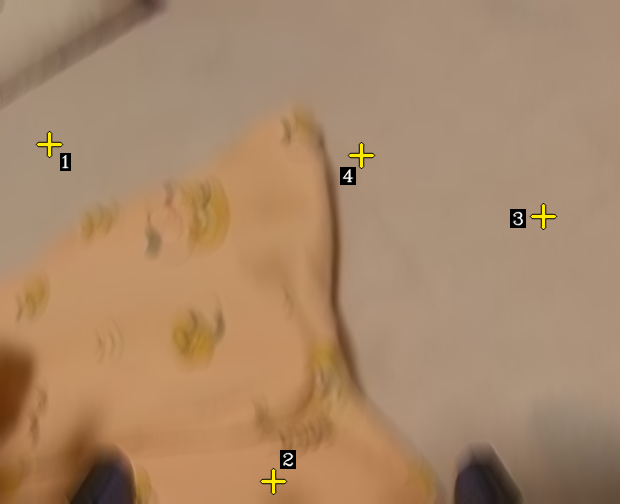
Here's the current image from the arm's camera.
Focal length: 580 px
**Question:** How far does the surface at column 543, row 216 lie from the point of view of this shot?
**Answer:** Approx. 21 cm.

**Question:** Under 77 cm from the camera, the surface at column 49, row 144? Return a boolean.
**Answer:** True

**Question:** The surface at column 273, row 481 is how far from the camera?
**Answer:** Approx. 19 cm.

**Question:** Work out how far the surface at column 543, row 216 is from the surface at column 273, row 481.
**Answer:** Approx. 14 cm.

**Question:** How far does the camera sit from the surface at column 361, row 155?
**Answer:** Approx. 27 cm.

